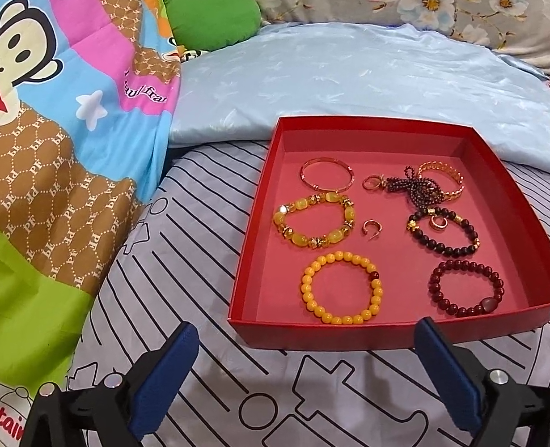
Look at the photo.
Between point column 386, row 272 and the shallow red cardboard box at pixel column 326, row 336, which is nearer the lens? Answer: The shallow red cardboard box at pixel column 326, row 336.
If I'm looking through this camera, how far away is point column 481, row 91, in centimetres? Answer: ~38.1cm.
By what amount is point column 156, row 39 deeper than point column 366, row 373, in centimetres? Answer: ~36.2cm.
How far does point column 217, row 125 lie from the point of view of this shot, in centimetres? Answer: ~33.7cm.
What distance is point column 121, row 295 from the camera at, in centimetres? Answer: ~22.0cm.
